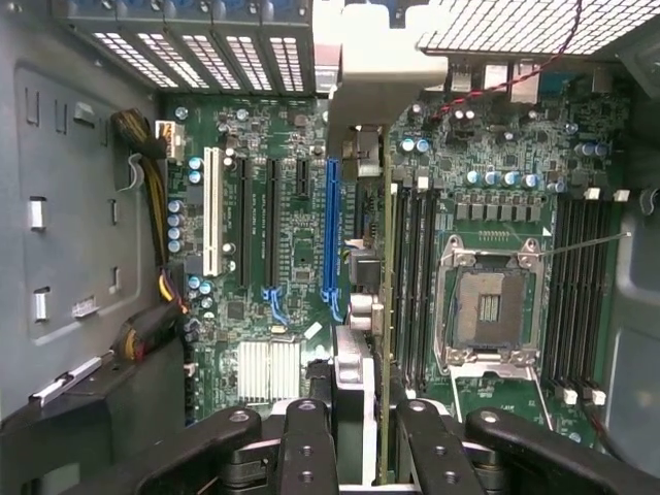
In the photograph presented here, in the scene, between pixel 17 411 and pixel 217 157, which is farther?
pixel 217 157

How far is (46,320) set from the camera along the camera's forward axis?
0.174 m

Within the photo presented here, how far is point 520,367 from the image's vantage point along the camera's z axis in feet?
0.949

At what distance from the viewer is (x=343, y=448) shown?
0.119 metres

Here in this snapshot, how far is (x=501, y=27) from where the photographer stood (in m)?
0.210

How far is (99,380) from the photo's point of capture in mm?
196

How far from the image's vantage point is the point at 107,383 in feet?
0.635

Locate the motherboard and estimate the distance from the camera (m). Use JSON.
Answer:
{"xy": [290, 259], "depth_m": 0.288}

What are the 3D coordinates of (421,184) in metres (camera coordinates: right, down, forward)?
(0.060, -0.045, 0.266)

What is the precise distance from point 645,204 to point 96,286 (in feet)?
1.126

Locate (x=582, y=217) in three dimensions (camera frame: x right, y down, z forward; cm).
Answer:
(18.0, -2.5, 28.5)

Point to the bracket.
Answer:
[362,72]

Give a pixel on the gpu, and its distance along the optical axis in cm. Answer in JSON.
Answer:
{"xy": [364, 309], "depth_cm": 14.2}

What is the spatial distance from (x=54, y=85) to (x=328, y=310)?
0.203 metres

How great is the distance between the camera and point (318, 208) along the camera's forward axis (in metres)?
0.285

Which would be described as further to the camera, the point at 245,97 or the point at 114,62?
the point at 245,97

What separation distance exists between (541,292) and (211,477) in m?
0.271

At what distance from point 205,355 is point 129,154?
5.79 inches

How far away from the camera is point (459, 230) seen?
28.8 centimetres

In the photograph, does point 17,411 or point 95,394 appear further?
point 95,394
